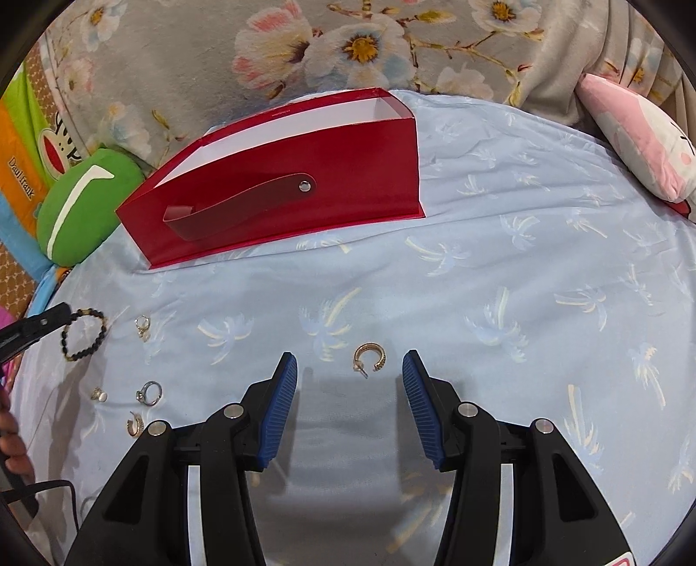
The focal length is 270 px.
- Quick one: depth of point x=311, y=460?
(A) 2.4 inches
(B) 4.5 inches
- (B)
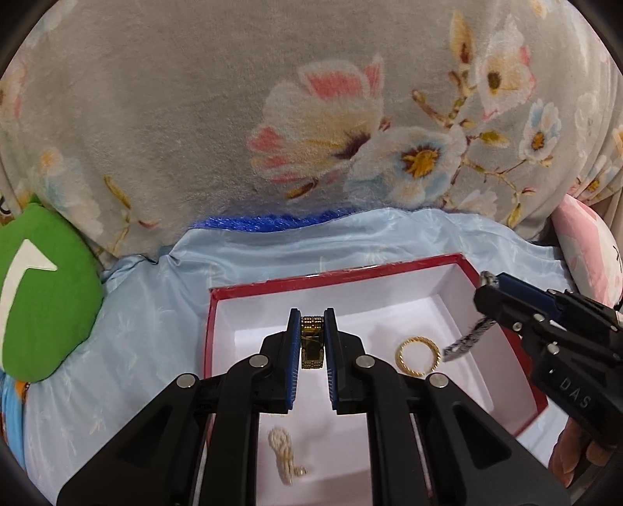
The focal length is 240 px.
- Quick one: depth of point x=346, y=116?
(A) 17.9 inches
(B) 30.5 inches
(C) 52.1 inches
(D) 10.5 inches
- (D)
